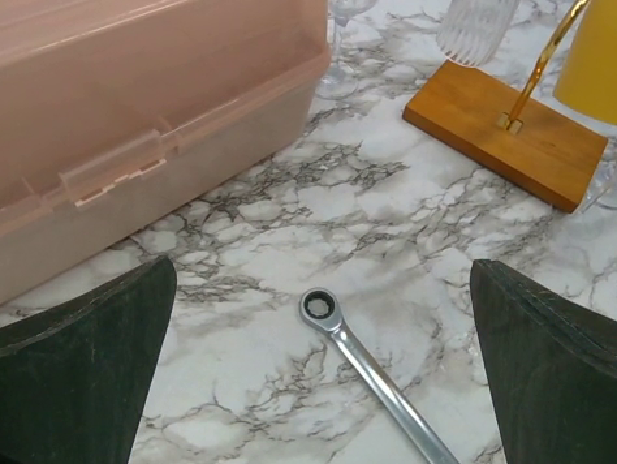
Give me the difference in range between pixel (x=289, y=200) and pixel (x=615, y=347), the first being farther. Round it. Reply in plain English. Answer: Pixel (x=289, y=200) is 42 centimeters farther back.
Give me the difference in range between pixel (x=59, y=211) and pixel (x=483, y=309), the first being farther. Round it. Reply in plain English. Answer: Pixel (x=59, y=211) is 22 centimeters farther back.
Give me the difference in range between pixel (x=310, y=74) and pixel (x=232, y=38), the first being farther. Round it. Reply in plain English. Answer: Pixel (x=310, y=74) is 8 centimeters farther back.
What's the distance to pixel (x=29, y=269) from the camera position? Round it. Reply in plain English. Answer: 39 centimeters or so.
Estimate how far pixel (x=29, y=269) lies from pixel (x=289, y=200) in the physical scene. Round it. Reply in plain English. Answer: The distance is about 22 centimeters.
